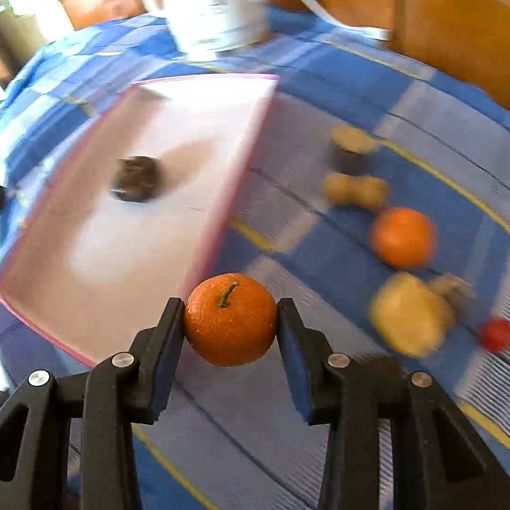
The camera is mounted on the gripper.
the on-screen vertical direction for getting the small orange at (231, 312) to the white corded kettle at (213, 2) is up
the depth move for the white corded kettle to reach the small orange at (231, 312), relative to the camera, is closer
